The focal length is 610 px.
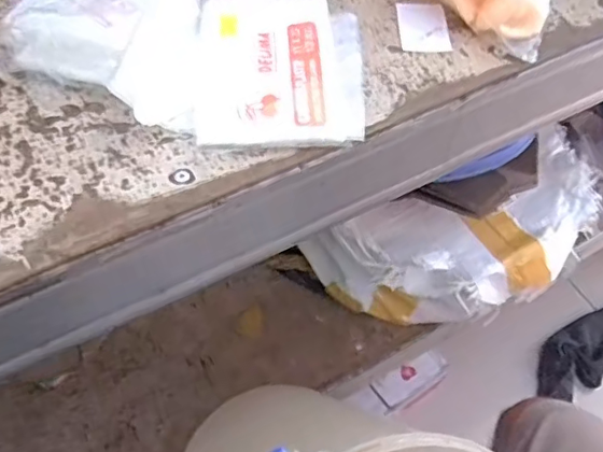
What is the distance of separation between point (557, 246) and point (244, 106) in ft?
1.375

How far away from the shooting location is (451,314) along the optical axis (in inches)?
26.90

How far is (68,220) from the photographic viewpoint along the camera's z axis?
0.303 meters

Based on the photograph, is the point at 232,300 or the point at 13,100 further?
the point at 232,300

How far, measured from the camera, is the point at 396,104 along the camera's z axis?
0.362m

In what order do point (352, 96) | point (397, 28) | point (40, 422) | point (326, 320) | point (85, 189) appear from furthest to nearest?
1. point (326, 320)
2. point (40, 422)
3. point (397, 28)
4. point (352, 96)
5. point (85, 189)

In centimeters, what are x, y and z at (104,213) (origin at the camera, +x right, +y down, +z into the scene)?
(-10.0, -0.6, 30.7)

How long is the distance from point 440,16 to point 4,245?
0.303 metres

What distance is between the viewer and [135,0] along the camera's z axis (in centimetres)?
36.1

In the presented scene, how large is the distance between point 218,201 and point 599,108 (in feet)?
2.416

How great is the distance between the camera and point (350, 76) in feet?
1.216

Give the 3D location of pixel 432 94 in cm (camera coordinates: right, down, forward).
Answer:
(7.9, -7.9, 36.6)

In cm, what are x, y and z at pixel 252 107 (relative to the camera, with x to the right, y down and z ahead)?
(-2.8, -6.7, 34.3)

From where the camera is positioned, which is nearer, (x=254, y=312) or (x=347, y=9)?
(x=347, y=9)

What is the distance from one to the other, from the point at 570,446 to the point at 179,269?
0.394m

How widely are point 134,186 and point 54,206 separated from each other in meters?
0.041

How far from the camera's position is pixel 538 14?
15.01 inches

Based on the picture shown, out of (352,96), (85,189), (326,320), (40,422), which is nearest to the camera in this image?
(85,189)

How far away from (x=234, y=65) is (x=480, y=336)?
1.153 meters

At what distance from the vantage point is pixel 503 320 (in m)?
1.342

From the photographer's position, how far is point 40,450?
626 mm

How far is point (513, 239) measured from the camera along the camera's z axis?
626 mm

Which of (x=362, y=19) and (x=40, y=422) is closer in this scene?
(x=362, y=19)
